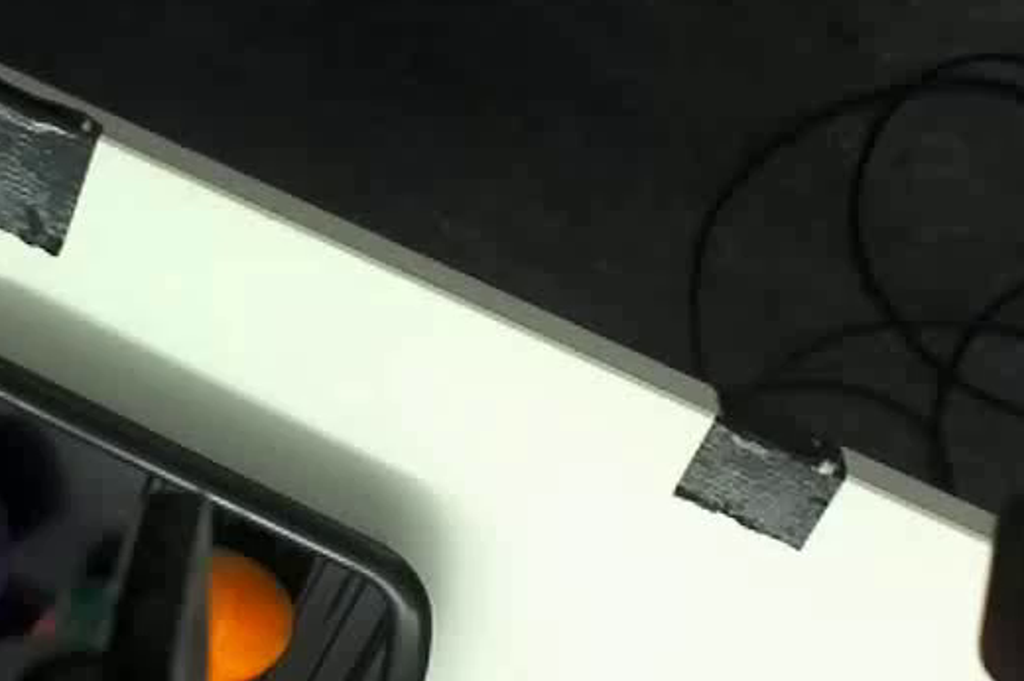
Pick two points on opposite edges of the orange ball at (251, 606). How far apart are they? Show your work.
Real size ≈ 4.6 cm
Edge pixels: (251, 559), (251, 680)
Size in pixels = 680 − 559 = 121 px
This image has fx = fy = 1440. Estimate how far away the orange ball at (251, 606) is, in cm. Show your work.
Distance from the camera = focal length × real size / size in pixels = 1440 × 4.6 / 121 = 54.7 cm
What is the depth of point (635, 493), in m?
0.525
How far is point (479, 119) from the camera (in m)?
1.294
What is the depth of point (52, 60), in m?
1.361
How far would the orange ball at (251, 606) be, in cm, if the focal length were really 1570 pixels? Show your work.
Distance from the camera = focal length × real size / size in pixels = 1570 × 4.6 / 121 = 59.7 cm
